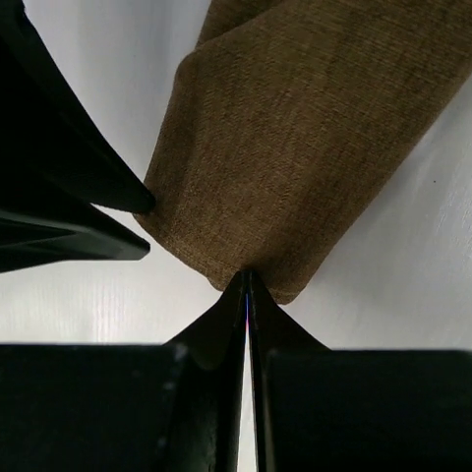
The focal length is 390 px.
- left or right the case at (311,147): right
- fingertip plane to the case at (311,147): 2.1 centimeters
